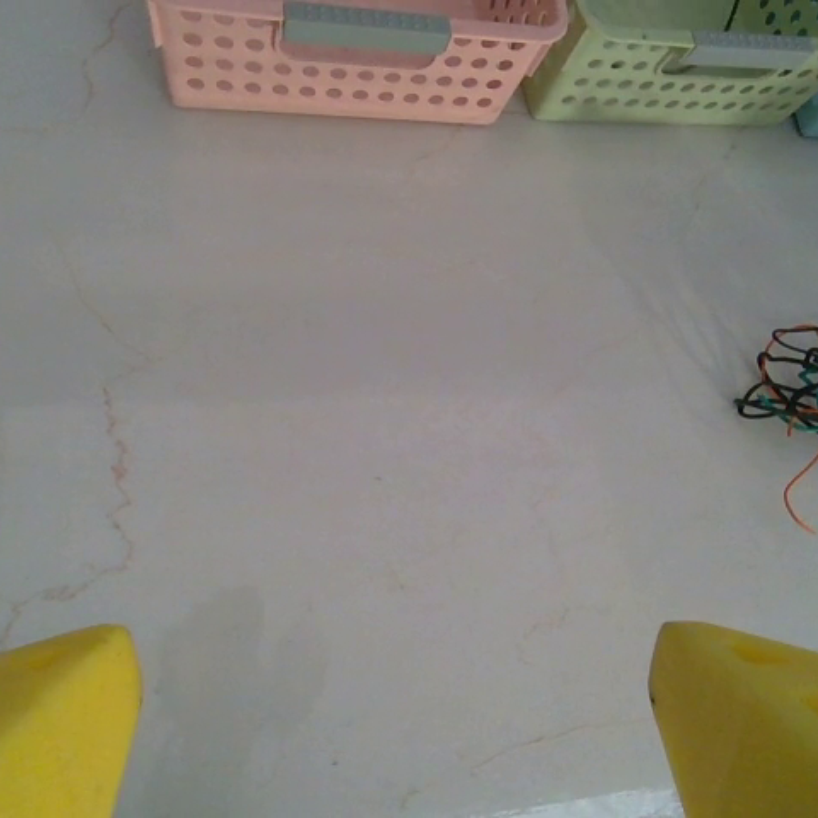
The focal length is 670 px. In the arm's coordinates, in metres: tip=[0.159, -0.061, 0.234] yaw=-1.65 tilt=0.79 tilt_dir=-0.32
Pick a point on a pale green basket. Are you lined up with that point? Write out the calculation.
Pale green basket: pixel (634, 60)
Going straight down, the gripper lands at: (278, 636)
Offset right in the picture ≈ 0.177 m
Offset up in the picture ≈ 0.301 m
Picture right, in the arm's axes = (cos(yaw), sin(yaw)) = (cos(-1.65), sin(-1.65)) = (-0.079, -0.997)
Picture up, in the arm's axes = (-sin(yaw), cos(yaw)) = (0.997, -0.079)
Move = offset right × picture right + offset up × picture up = 0.177 × (-0.079, -0.997) + 0.301 × (0.997, -0.079) = (0.286, -0.200) m
Target = tip + move = (0.159, -0.061) + (0.286, -0.200) = (0.445, -0.261) m
Length of the move = √(0.286² + (-0.200)²) = 0.349 m
Lined up (within 0.02 m)? 0.349 ≥ 0.02, so no
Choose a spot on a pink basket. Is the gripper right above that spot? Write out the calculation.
Pink basket: pixel (230, 55)
Going straight down, the gripper lands at: (278, 636)
Offset right in the picture ≈ -0.039 m
Offset up in the picture ≈ 0.268 m
Picture right, in the arm's axes = (cos(yaw), sin(yaw)) = (cos(-1.65), sin(-1.65)) = (-0.079, -0.997)
Picture up, in the arm's axes = (-sin(yaw), cos(yaw)) = (0.997, -0.079)
Move = offset right × picture right + offset up × picture up = -0.039 × (-0.079, -0.997) + 0.268 × (0.997, -0.079) = (0.270, 0.018) m
Target = tip + move = (0.159, -0.061) + (0.270, 0.018) = (0.429, -0.043) m
Length of the move = √(0.270² + 0.018²) = 0.271 m
Lined up (within 0.02 m)? 0.271 ≥ 0.02, so no
